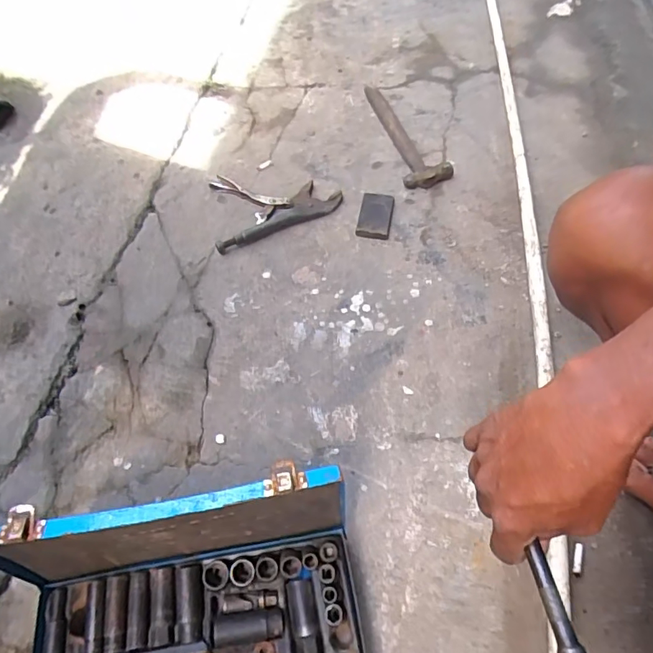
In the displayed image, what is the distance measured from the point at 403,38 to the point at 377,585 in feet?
3.406

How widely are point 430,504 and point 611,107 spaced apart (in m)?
0.825

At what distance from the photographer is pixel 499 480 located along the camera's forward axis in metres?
0.306

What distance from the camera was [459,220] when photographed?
0.772 m

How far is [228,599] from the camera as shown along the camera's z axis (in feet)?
1.508

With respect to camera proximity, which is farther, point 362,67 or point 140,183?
point 362,67

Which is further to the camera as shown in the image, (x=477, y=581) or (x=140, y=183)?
(x=140, y=183)

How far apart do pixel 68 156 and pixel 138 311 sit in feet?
1.240

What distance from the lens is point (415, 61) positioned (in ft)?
3.179

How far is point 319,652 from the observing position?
439 mm

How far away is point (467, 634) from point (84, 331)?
594mm

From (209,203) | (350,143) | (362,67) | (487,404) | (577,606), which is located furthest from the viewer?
(362,67)

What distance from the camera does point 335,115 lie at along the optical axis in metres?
0.903

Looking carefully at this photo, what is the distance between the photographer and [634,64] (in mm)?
933

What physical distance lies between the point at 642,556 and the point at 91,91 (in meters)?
1.144

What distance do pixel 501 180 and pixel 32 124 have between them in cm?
86.1

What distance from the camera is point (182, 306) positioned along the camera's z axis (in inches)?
26.45

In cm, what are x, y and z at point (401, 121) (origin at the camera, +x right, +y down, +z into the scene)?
(14.0, -38.3, 88.3)

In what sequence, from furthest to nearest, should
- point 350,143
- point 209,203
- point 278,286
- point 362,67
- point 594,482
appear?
point 362,67 > point 350,143 > point 209,203 > point 278,286 > point 594,482

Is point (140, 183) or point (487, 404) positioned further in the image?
point (140, 183)

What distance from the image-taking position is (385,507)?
1.766 ft

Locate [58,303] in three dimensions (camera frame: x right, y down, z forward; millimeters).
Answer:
(-386, -33, 680)

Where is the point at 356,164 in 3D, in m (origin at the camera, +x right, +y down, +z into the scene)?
(0.053, -0.286, 0.834)
